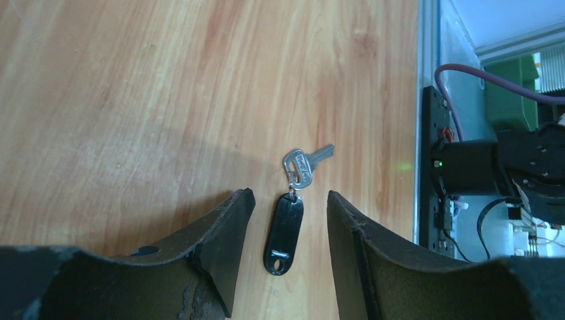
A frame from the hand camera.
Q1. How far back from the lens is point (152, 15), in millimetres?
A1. Looks like 129 millimetres.

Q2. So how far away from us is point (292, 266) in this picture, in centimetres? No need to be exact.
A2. About 18 centimetres from the camera.

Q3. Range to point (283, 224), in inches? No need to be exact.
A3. Approximately 7 inches.

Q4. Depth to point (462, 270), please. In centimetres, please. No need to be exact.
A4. About 4 centimetres from the camera.

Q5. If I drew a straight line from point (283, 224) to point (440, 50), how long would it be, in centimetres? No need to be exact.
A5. It comes to 38 centimetres.

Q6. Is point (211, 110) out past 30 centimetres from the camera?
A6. No.

